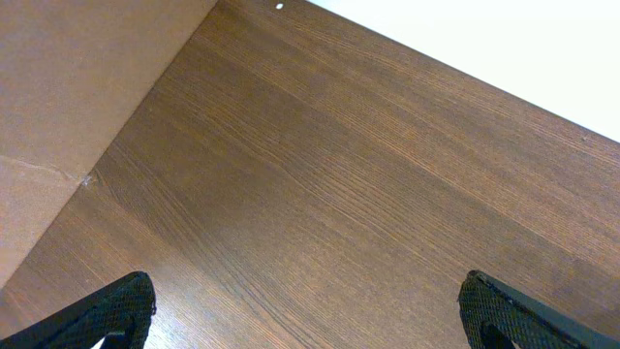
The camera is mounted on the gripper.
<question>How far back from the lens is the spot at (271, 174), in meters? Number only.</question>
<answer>0.446</answer>
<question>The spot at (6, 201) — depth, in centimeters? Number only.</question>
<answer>41.1</answer>
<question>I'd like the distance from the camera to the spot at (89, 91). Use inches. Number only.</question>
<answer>17.0</answer>
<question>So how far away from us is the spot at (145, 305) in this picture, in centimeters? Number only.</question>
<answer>9.1</answer>
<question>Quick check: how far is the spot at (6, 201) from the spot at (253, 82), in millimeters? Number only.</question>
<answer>367</answer>
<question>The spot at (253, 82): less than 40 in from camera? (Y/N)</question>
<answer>Y</answer>
